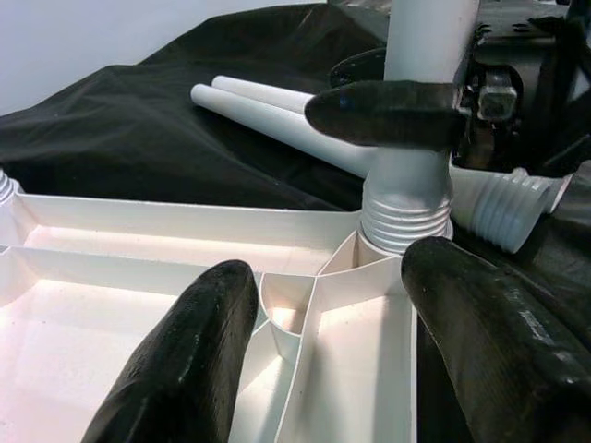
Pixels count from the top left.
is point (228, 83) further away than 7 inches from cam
yes
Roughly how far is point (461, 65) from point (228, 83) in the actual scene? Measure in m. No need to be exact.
0.30 meters
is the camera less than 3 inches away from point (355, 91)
no
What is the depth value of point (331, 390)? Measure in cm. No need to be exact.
18 centimeters
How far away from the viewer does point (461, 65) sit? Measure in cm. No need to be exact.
14 centimeters
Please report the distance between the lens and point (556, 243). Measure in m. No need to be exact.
0.23 meters
